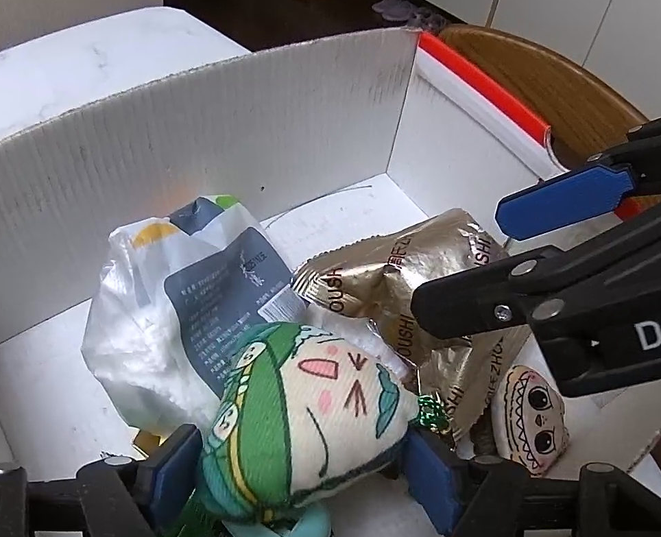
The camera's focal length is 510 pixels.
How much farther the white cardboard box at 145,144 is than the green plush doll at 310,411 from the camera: 81 mm.
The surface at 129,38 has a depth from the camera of 427 mm.
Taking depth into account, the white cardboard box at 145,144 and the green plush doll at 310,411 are 144 mm apart.
